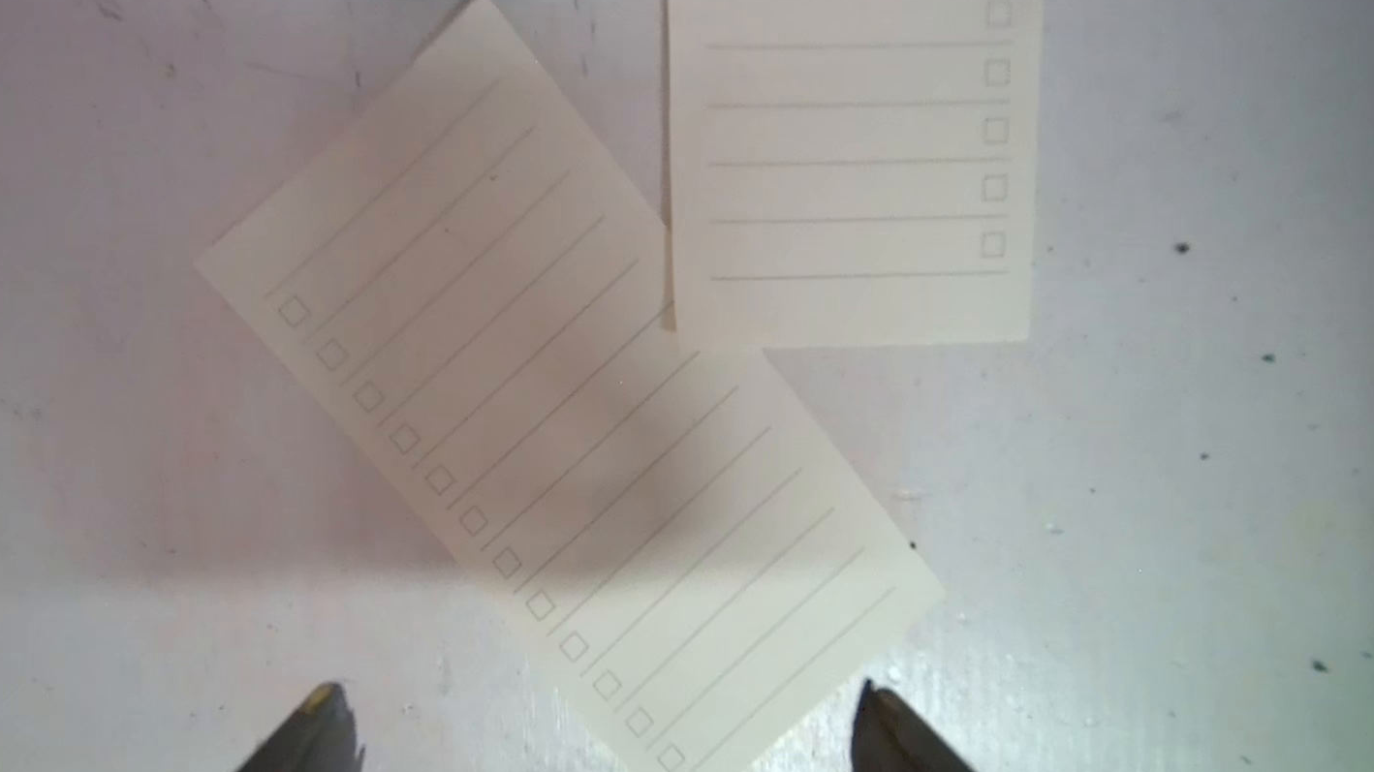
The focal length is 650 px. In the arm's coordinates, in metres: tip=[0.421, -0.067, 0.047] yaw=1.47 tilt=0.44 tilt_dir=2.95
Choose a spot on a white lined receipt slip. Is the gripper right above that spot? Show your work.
White lined receipt slip: at (692, 562)
Where the gripper would land: (589, 621)
Offset right in the image ~ 0.021 m
Offset up in the image ~ 0.011 m
Image right, in the arm's axes = (cos(yaw), sin(yaw)) = (cos(1.47), sin(1.47)) = (0.101, 0.995)
Image up, in the arm's axes = (-sin(yaw), cos(yaw)) = (-0.995, 0.101)
Move = offset right * image right + offset up * image up = 0.021 * (0.101, 0.995) + 0.011 * (-0.995, 0.101) = (-0.009, 0.022) m
New position = tip + move = (0.421, -0.067) + (-0.009, 0.022) = (0.412, -0.045) m
Distance to move = sqrt((-0.009)**2 + 0.022**2) = 0.024 m
Lined up (within 0.02 m)? 0.024 >= 0.02, so no
